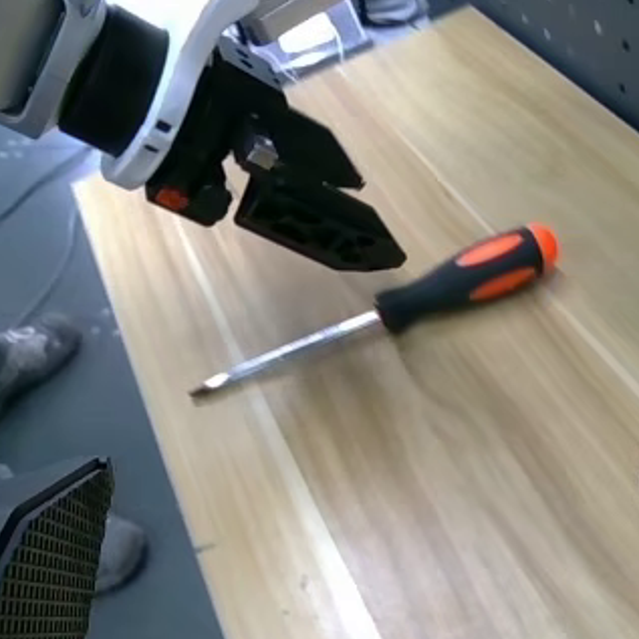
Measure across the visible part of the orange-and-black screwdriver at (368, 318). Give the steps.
Actual span ≈ 17.5 cm
Opposite edges: (197, 387), (556, 243)
Span in the image = √((556 - 197)² + (387 - 243)²) = 387 px
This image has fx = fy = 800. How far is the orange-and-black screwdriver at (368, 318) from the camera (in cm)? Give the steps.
Depth = focal length · actual span / span in the image = 800 · 17.5 / 387 = 36.2 cm
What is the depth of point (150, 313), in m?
0.416
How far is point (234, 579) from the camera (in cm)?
31.4
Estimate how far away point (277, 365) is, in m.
0.373
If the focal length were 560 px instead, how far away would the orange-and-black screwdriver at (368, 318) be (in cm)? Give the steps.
Depth = focal length · actual span / span in the image = 560 · 17.5 / 387 = 25.3 cm
